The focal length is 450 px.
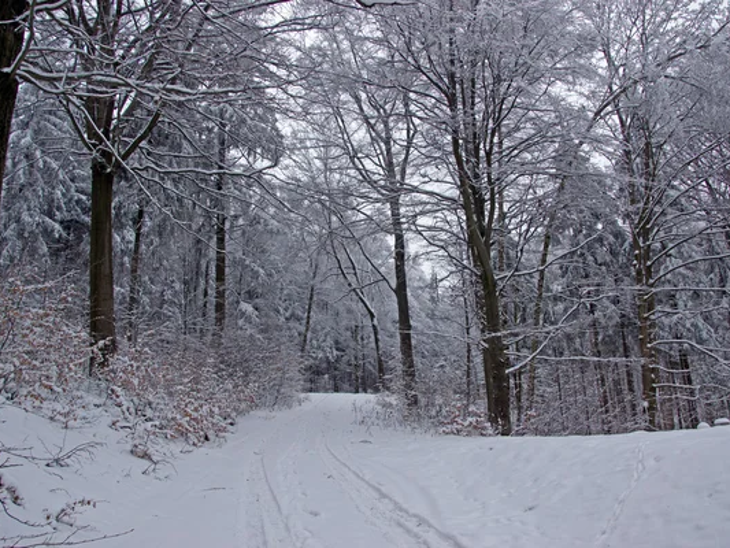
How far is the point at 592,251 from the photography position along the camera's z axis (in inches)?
647

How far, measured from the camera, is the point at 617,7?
8992mm

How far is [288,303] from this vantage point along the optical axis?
105 ft

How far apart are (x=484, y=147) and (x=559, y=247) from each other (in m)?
8.22

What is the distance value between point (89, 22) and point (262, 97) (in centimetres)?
304

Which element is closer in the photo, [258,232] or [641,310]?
[641,310]

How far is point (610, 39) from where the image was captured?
28.9 ft

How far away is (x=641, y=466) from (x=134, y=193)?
13.7 m

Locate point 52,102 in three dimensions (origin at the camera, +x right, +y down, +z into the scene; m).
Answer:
(-5.32, -2.93, 7.80)

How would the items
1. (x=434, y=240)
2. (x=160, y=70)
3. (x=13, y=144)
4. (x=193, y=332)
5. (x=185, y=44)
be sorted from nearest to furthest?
1. (x=185, y=44)
2. (x=160, y=70)
3. (x=434, y=240)
4. (x=13, y=144)
5. (x=193, y=332)

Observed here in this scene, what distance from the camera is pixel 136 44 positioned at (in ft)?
18.8

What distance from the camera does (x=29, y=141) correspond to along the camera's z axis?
381 inches

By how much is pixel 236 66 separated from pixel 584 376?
17889 millimetres

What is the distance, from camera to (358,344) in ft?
109

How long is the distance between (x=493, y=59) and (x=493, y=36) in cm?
66

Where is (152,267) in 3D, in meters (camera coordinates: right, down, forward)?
(-7.50, -0.21, 16.07)

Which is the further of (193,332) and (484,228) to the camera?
(193,332)

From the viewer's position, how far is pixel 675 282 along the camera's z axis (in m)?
18.0

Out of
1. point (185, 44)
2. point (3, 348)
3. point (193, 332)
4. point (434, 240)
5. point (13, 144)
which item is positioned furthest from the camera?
point (193, 332)

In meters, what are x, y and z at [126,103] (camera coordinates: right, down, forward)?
(-4.46, -3.19, 8.52)

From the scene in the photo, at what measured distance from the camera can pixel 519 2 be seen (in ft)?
21.6

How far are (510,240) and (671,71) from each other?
448 centimetres

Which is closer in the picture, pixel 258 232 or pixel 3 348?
pixel 3 348
